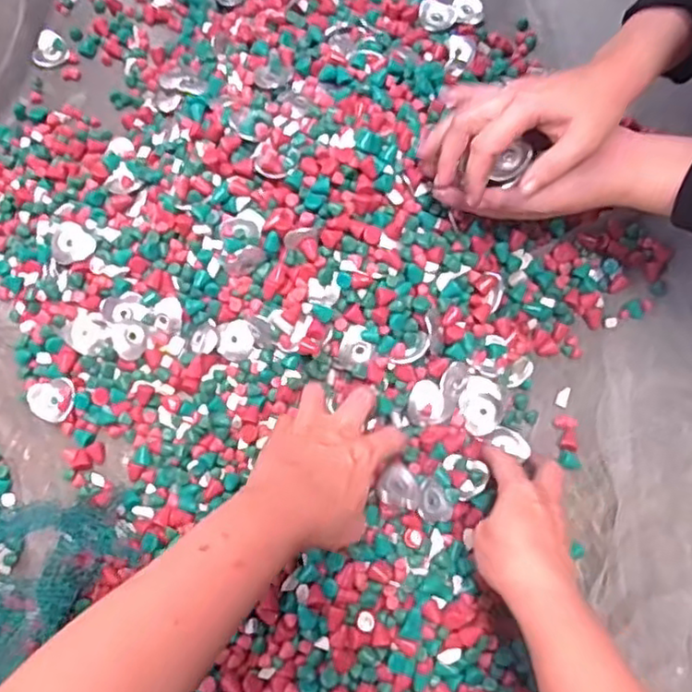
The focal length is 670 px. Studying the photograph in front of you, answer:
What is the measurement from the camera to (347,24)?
0.621 metres

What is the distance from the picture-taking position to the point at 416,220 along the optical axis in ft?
1.775

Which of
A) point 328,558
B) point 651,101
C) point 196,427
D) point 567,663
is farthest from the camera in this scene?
point 651,101

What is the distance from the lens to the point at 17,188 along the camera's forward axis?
588 millimetres

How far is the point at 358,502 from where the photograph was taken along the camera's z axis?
42.8 centimetres

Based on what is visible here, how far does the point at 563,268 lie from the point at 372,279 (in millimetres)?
175

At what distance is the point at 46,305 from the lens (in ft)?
1.832

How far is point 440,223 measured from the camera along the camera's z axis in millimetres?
546

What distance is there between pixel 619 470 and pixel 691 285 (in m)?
0.177

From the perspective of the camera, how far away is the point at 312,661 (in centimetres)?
46.6

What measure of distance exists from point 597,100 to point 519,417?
0.249m

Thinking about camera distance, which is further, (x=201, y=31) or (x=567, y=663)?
(x=201, y=31)

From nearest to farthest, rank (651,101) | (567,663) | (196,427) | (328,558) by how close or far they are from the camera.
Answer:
1. (567,663)
2. (328,558)
3. (196,427)
4. (651,101)

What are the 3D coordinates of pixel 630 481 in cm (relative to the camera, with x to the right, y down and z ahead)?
(21.8, 10.3, 51.0)

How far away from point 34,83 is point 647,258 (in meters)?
0.591

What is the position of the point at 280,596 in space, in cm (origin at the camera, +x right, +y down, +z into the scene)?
(-4.6, 17.9, 47.5)

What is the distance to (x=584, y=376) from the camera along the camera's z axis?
562 millimetres

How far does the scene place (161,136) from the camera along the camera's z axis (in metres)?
0.598

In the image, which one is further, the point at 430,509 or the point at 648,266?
the point at 648,266

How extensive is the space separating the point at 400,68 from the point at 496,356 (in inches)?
10.66

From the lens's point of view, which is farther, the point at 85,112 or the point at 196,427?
the point at 85,112

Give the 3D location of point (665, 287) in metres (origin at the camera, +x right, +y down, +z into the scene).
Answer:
(0.276, -0.051, 0.576)

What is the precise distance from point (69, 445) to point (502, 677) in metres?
0.377
